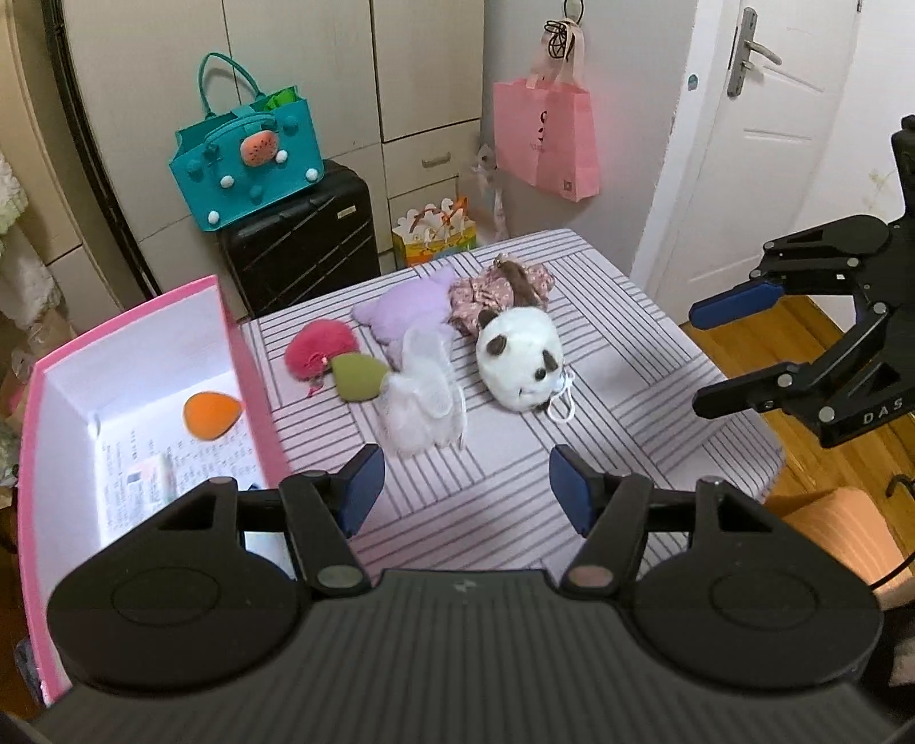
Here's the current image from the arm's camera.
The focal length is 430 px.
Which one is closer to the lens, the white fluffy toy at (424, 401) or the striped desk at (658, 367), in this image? Between the white fluffy toy at (424, 401) and the striped desk at (658, 367), the one more in the foreground is the white fluffy toy.
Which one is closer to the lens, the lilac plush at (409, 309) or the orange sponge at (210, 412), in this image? Between the lilac plush at (409, 309) and the orange sponge at (210, 412), the one more in the foreground is the orange sponge.
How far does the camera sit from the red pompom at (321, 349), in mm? Relative to the camera, the red pompom at (321, 349) sits at a depth of 346 millimetres.
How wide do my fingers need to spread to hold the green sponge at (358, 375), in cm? The green sponge at (358, 375) measures 4.7 centimetres across.
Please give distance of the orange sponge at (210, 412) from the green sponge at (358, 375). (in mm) The direct distance between the orange sponge at (210, 412) and the green sponge at (358, 375) works out to 130 millimetres.
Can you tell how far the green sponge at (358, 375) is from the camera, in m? The distance from the camera to the green sponge at (358, 375) is 0.337 metres.
